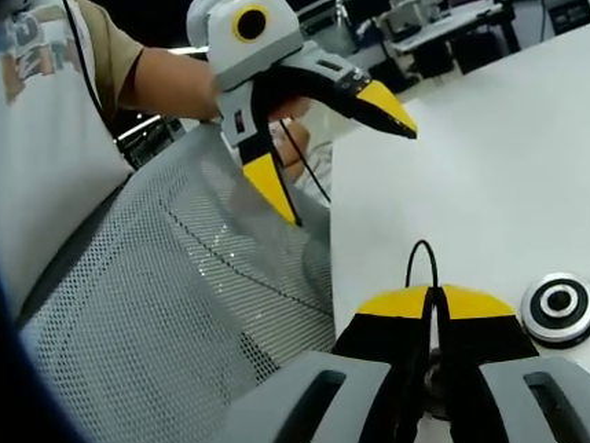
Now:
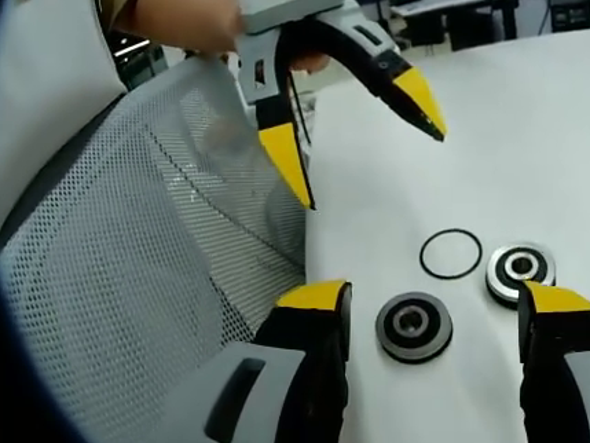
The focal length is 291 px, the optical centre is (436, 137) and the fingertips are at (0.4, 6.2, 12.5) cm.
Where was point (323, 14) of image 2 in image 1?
[287, 59]
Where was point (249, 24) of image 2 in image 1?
[223, 81]
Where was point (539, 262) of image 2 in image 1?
[578, 294]
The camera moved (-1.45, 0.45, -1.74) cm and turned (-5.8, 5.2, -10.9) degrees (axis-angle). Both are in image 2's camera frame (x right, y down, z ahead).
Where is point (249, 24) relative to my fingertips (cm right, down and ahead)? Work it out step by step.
Same point in image 1: (223, 81)
Lens distortion: significant, but it mostly cancels in the depth
Corrected for the turn = (223, 81) rotated by (5.8, -5.2, 10.9) degrees = (191, -2)
Parallax in x = 191 - 249 = -58 px
Pixels from centre = 191 - 436 = -245 px
Depth = (focal length * move right - pixels from centre * move ahead) / parallax = (291 * (-1.45) - (-245) * (-1.74)) / (-58) = (-421.95 - 426.3) / (-58) = -848.25 / (-58) = 14.6 cm
Right of the camera ~ -11.8 cm
Down from the camera ~ -7.2 cm
Offset = (right, down, depth) - fingertips = (-11.8, -7.2, 14.6) - (0.4, 6.2, 12.5) = (-12.2, -13.4, 2.1) cm
Between the fingers? no
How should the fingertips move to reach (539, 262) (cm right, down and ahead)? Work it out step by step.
Same point in image 1: (578, 294)
Lens distortion: too large to triangulate
Depth by eye ~ 15.3 cm
Right of the camera ~ 6.1 cm
Down from the camera ~ 7.3 cm
Offset = (right, down, depth) - fingertips = (6.1, 7.3, 15.3) - (0.4, 6.2, 12.5) = (5.7, 1.1, 2.8) cm
Between the fingers? no
